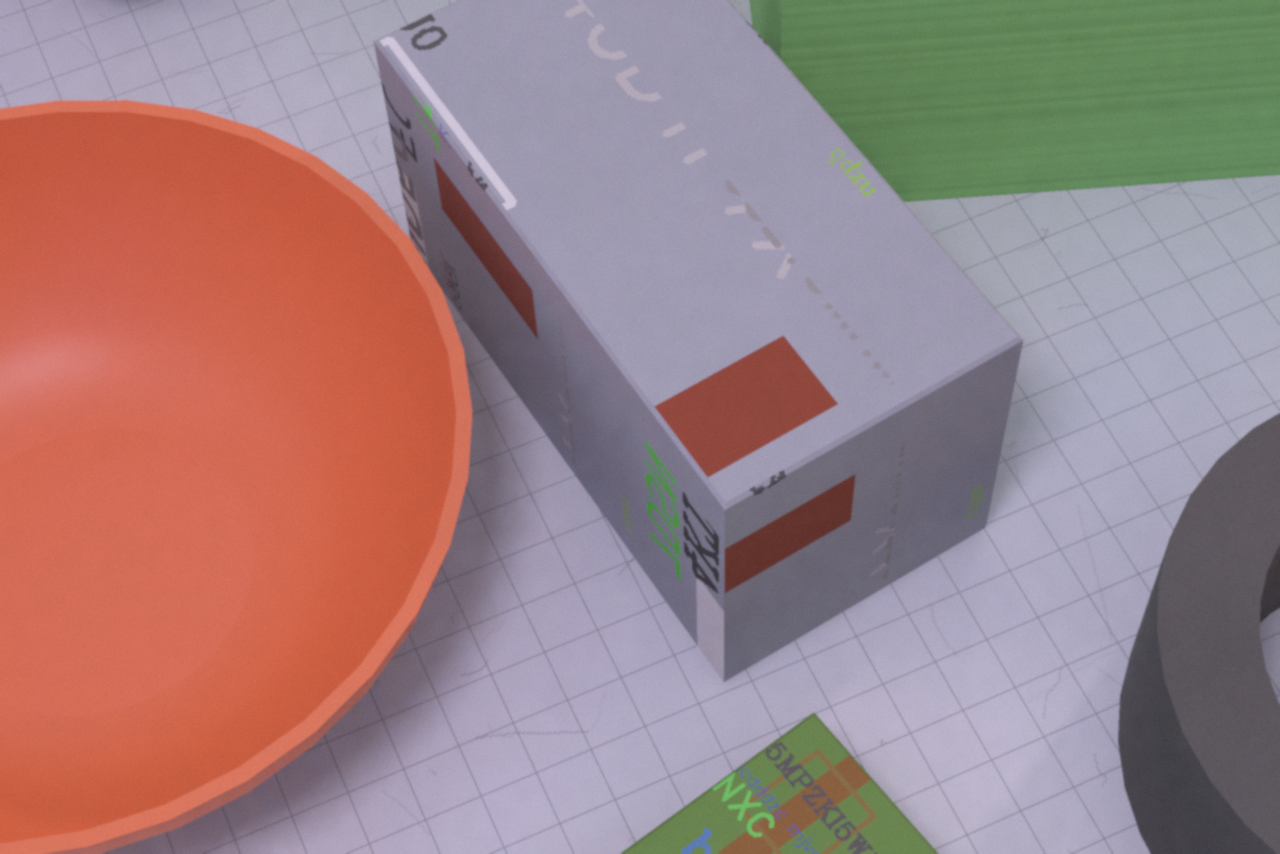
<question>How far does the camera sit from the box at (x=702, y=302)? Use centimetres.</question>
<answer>Approximately 43.2 cm</answer>
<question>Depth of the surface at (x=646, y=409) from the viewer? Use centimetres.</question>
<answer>Approximately 42.3 cm</answer>
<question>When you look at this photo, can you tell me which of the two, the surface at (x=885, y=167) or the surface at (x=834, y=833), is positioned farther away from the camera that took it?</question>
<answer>The surface at (x=885, y=167)</answer>
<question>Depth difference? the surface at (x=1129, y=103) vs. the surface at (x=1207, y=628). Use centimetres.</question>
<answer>Approximately 8.5 cm</answer>
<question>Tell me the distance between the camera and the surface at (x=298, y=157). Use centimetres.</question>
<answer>Approximately 47.5 cm</answer>
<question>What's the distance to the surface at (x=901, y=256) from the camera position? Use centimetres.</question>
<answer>Approximately 43.7 cm</answer>
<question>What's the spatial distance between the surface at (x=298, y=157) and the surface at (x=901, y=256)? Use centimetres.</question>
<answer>Approximately 12.5 cm</answer>
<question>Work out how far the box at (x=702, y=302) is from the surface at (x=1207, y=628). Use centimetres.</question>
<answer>Approximately 10.7 cm</answer>
